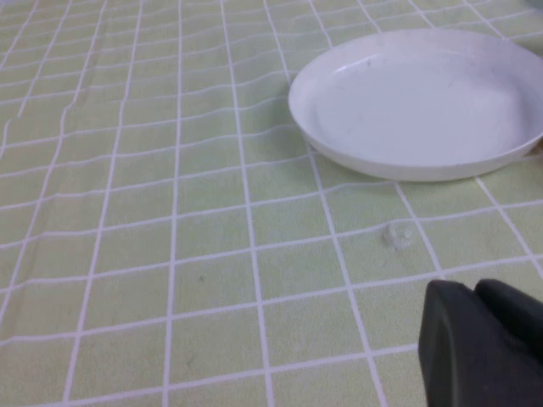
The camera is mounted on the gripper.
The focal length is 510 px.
> Which is nearer in depth, the spot at pixel <366, 25> or the spot at pixel <75, 370>?
the spot at pixel <75, 370>
> Kindly provide the distance between the spot at pixel <409, 260> and the spot at pixel <281, 249>. Measure in cm. A rough figure will do.
about 7 centimetres
> Need to know if the spot at pixel <216, 47> is further from the camera than the spot at pixel <409, 260>. (Y/N)
Y
